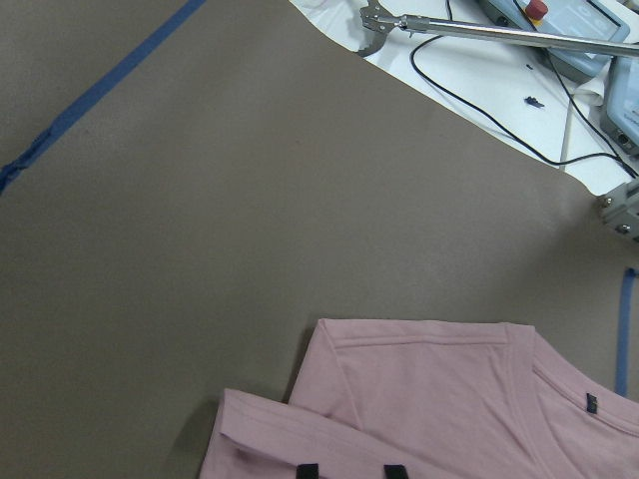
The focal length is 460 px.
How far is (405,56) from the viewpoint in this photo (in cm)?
58.1

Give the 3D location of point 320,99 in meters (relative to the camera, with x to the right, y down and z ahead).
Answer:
(0.001, -0.107, 0.347)

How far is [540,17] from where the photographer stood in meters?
0.639

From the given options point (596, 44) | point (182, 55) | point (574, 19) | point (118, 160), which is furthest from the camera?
point (574, 19)

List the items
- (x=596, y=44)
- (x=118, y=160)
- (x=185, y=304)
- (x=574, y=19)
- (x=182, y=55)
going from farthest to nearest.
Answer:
1. (x=574, y=19)
2. (x=596, y=44)
3. (x=182, y=55)
4. (x=118, y=160)
5. (x=185, y=304)

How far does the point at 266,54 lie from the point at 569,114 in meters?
0.488

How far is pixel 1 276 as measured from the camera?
0.222 m

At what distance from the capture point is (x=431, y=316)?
0.293 metres

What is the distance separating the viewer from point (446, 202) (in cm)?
34.3

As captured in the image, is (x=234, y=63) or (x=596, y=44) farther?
(x=596, y=44)

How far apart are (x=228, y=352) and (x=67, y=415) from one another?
0.077 m

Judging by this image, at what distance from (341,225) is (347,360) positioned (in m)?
0.089

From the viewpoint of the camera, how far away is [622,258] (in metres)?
0.377

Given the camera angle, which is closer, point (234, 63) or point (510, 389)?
point (510, 389)

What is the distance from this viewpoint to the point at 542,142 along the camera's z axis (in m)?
0.595

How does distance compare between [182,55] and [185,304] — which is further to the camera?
[182,55]

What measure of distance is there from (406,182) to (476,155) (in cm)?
8.0

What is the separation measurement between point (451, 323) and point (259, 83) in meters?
0.213

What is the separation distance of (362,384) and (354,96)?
21.9 cm

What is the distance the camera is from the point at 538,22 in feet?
2.140

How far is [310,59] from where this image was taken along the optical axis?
363 mm

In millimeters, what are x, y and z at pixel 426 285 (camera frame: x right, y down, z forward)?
(70, 28, 303)

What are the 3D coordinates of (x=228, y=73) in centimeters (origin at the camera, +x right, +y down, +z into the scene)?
(-6.5, -12.0, 32.9)
